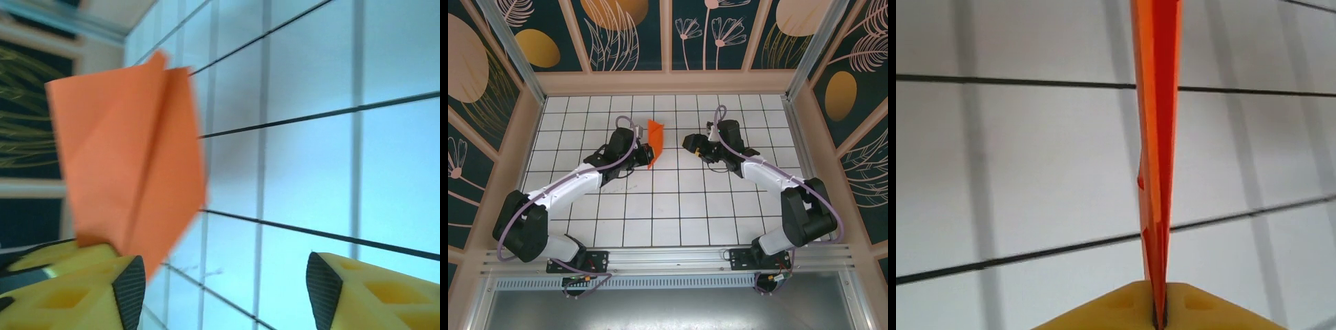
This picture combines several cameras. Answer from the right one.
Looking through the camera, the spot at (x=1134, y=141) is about 27.8cm away.
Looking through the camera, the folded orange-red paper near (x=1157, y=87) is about 7.7cm away.
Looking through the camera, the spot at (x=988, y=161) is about 23.2cm away.
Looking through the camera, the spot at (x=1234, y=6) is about 35.6cm away.
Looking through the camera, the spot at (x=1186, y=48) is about 31.8cm away.
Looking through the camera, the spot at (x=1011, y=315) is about 22.2cm away.
